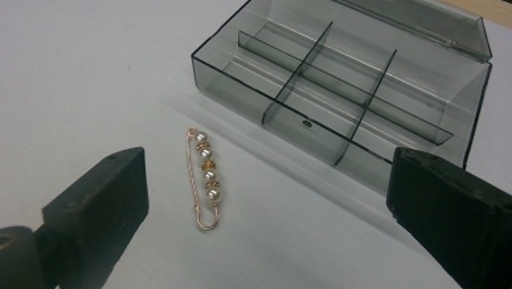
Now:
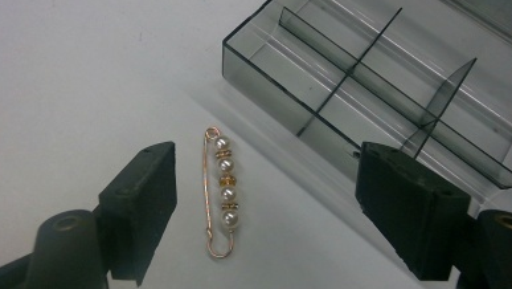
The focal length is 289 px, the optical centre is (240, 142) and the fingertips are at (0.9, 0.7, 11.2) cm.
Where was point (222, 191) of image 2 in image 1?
[205, 174]
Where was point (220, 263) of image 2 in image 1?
[208, 234]
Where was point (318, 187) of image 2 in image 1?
[286, 165]
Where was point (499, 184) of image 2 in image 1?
[436, 142]
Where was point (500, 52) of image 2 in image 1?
[411, 42]
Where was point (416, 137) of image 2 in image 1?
[365, 117]
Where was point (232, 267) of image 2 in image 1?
[219, 236]
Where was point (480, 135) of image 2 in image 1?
[418, 110]
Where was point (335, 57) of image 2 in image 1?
[286, 63]
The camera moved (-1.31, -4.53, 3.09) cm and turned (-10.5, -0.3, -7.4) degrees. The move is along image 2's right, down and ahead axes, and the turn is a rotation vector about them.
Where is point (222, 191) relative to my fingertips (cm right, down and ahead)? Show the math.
Match in image 1: (205, 174)
Lens distortion: small
Corrected for the turn = (205, 174) rotated by (10.5, 0.3, 7.4) degrees = (206, 116)
Shift in y = 116 − 191 = -75 px
Pixels from centre = 116 − 142 = -26 px
Depth = (focal length × move down − pixels from centre × move ahead) / shift = (289 × (-4.53) − (-26) × 3.09) / (-75) = (-1309.17 − (-80.34)) / (-75) = -1228.83 / (-75) = 16.4 cm
Right of the camera = (x − centre x) × depth / focal length = (222 − 240) × 16.4 / 289 = -1.0 cm
Down from the camera = (y − centre y) × depth / focal length = (191 − 142) × 16.4 / 289 = 2.8 cm
From the fingertips = (right, down, depth) − fingertips = (-1.0, 2.8, 16.4) − (0.9, 0.7, 11.2) = (-1.9, 2.1, 5.2) cm
If I closed now, would that point be between the fingertips? no
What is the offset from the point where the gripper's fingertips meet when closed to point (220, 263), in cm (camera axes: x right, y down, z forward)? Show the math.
Match in image 1: (208, 234)
Lens distortion: small
Corrected for the turn = (208, 234) rotated by (10.5, 0.3, 7.4) degrees = (203, 174)
Shift in y = 174 − 263 = -89 px
Pixels from centre = 174 − 142 = 32 px
Depth = (focal length × move down − pixels from centre × move ahead) / shift = (289 × (-4.53) − 32 × 3.09) / (-89) = (-1309.17 − 98.88) / (-89) = -1408.05 / (-89) = 15.8 cm
Right of the camera = (x − centre x) × depth / focal length = (220 − 240) × 15.8 / 289 = -1.1 cm
Down from the camera = (y − centre y) × depth / focal length = (263 − 142) × 15.8 / 289 = 6.6 cm
From the fingertips = (right, down, depth) − fingertips = (-1.1, 6.6, 15.8) − (0.9, 0.7, 11.2) = (-2.0, 5.9, 4.6) cm
If I closed now, would that point be between the fingertips? no
